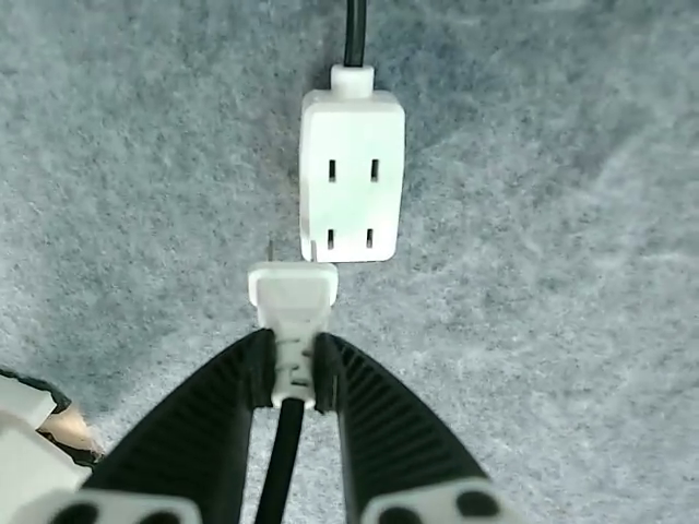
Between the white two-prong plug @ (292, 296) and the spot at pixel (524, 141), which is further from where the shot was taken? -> the spot at pixel (524, 141)
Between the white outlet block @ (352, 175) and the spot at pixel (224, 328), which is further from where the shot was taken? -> the spot at pixel (224, 328)
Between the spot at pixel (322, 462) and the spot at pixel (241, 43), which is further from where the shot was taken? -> the spot at pixel (322, 462)
